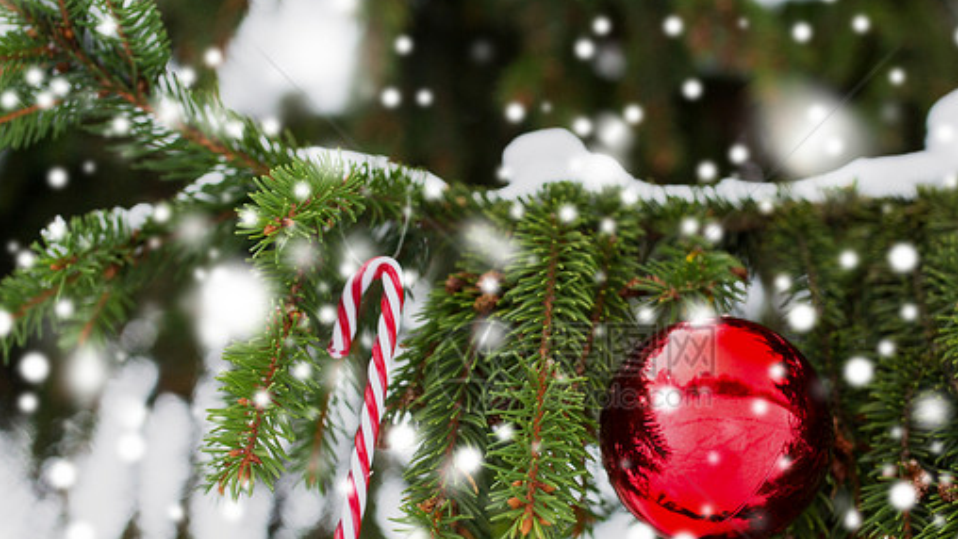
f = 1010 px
<question>How far into the scene is the red bauble ornament, counting from the camera? Round it.</question>
<answer>35 centimeters</answer>
<question>Which lies at the greater depth: the red and white striped candy cane at pixel column 366, row 419 or the spot at column 847, row 227?</question>
<answer>the spot at column 847, row 227</answer>
<question>Please determine how far apart the red and white striped candy cane at pixel column 366, row 419 and the spot at column 919, row 440 are. Round it.</question>
<answer>21 centimeters</answer>
<question>How far off is the spot at column 847, row 227 from the red bauble ornament at pixel column 715, row 432? Round it.</question>
<answer>17 centimeters</answer>
<question>Can you tell if the spot at column 919, row 440 is more than 30 centimeters away from the camera?</question>
<answer>yes</answer>
<question>Camera distance of the spot at column 176, row 146? Round it.</question>
<answer>41 centimeters</answer>
<question>Distance of the spot at column 491, row 291 from the lens? Round it.</question>
<answer>40 centimeters</answer>
